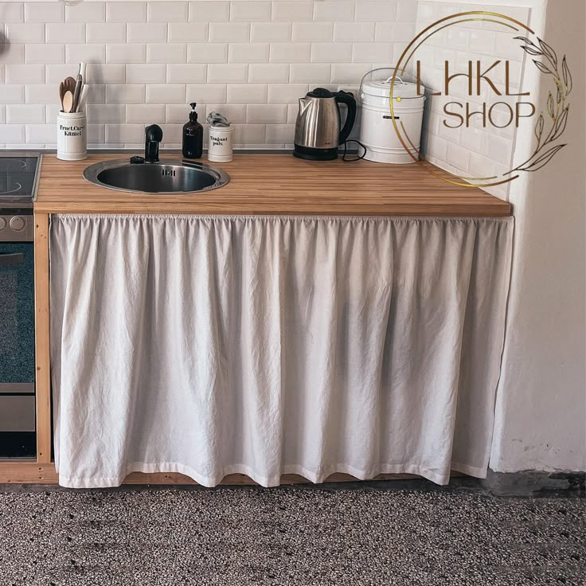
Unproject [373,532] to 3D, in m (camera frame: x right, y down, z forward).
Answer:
(0.24, 0.72, 2.48)

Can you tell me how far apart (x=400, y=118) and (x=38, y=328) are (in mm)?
1447

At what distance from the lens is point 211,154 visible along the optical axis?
2.95 metres

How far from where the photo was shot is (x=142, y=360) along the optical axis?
2.51 metres

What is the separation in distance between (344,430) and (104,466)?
759 mm

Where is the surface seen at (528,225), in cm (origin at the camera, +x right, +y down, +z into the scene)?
(70, -20, 243)

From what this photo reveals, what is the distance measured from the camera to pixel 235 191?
8.29 ft

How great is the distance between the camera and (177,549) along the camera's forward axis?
236cm

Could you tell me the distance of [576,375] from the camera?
102 inches

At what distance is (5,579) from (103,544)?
0.91ft

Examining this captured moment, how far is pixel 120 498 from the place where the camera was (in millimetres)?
2576

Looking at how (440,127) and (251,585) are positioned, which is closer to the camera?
(251,585)

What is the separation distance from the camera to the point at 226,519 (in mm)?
2512

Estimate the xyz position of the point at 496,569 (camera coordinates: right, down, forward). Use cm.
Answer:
(58, 79, 234)

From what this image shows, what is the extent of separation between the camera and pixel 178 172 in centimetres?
288

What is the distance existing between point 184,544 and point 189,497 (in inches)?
9.7

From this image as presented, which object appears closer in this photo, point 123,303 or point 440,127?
point 123,303

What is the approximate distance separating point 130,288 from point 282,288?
441mm

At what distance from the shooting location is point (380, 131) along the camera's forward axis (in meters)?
2.99

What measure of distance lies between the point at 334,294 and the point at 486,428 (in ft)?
2.28
